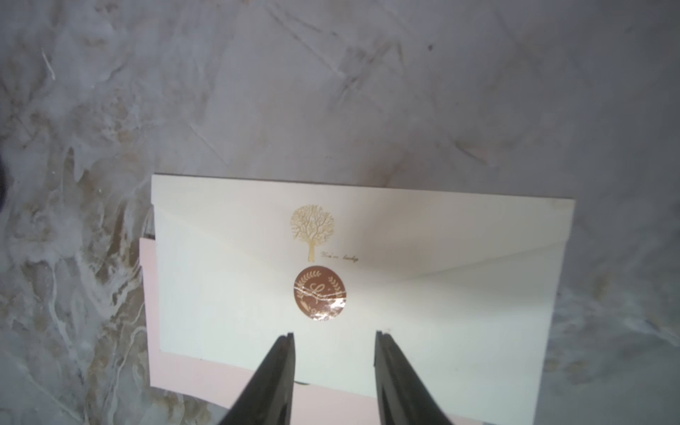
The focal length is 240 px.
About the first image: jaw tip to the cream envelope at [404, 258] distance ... 2.0 inches.
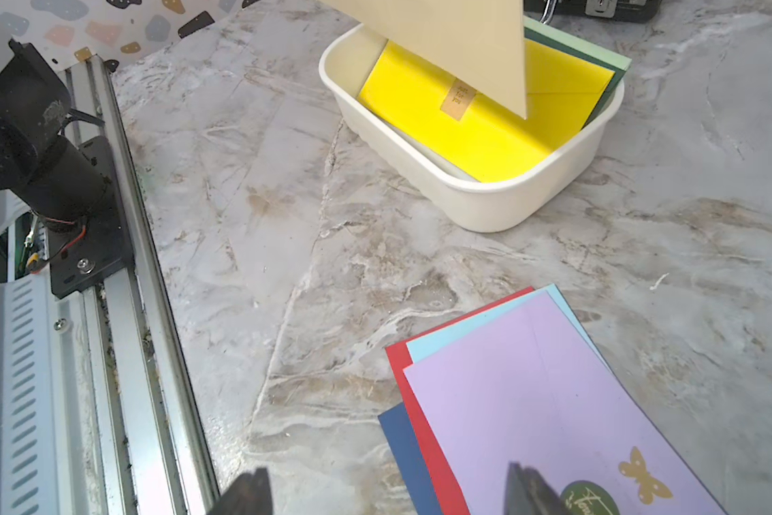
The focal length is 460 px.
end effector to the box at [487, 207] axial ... 8.9 inches.
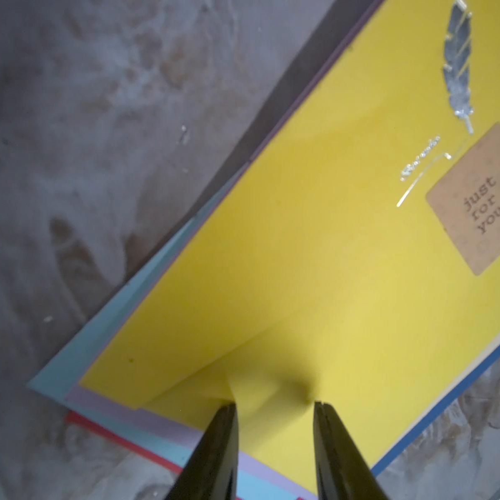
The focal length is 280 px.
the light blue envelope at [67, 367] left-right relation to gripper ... Left.
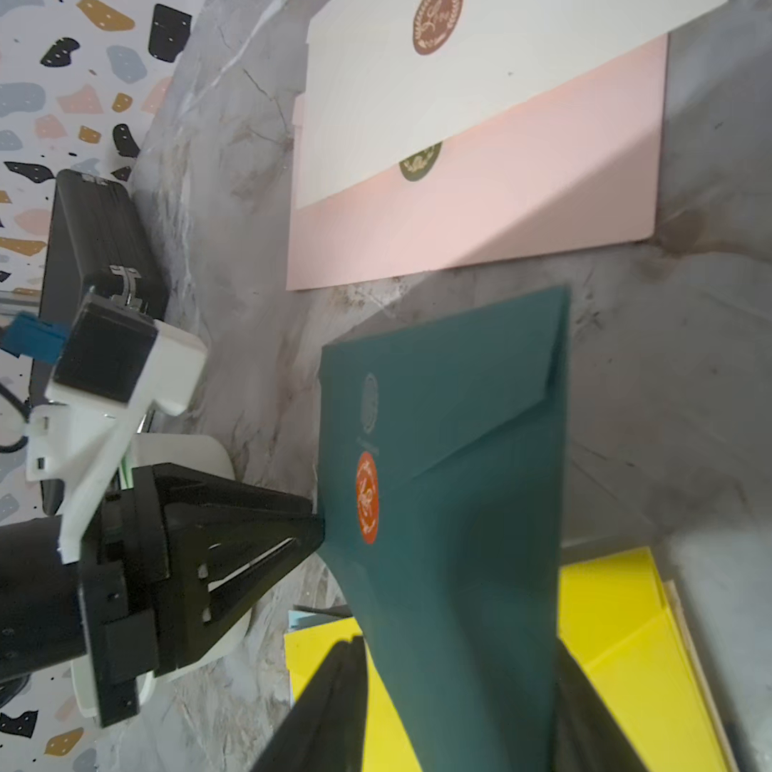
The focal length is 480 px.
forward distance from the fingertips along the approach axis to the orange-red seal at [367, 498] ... 2.9 inches.
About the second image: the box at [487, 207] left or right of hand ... Right.
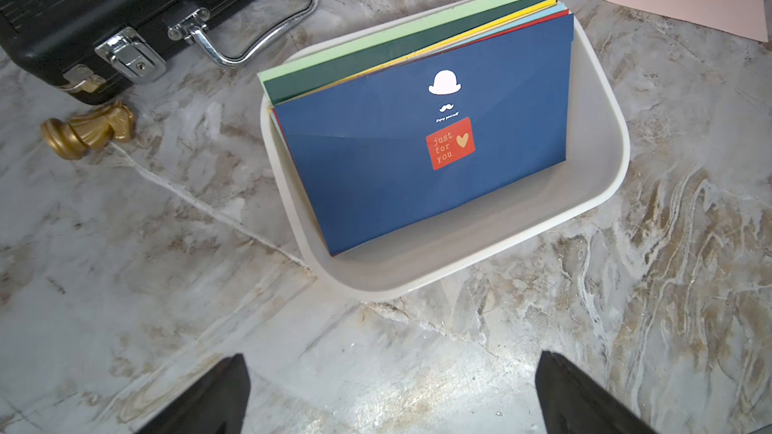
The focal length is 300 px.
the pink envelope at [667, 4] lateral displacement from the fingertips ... 11.7 inches right.
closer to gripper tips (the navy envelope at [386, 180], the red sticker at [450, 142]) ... The navy envelope.
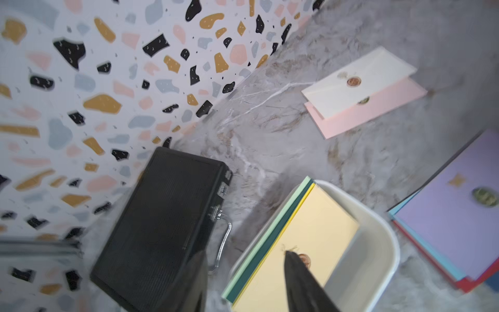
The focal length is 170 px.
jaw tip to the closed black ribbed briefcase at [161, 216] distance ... 12.3 inches.
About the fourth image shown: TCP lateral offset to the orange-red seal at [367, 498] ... 1.2 inches left.
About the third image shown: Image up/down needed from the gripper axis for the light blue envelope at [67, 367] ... Up.
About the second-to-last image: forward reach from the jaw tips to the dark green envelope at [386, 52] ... 6.3 inches.
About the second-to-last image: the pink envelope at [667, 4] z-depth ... 12.8 inches.
